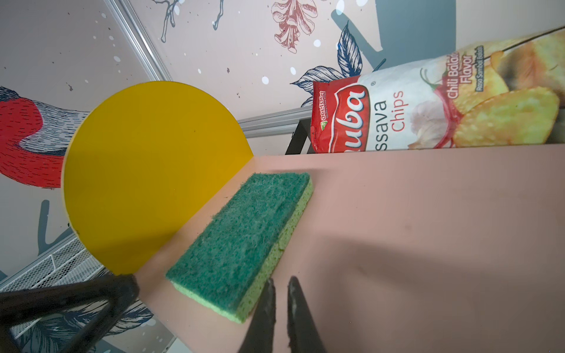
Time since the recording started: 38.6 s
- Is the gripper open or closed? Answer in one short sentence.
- The gripper is open.
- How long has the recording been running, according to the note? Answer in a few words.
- 38.6 seconds
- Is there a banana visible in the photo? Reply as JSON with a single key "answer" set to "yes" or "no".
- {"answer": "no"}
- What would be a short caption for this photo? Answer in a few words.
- Sponge and chip bag on pink surface
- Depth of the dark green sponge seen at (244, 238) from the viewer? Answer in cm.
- Its depth is about 14.0 centimeters.
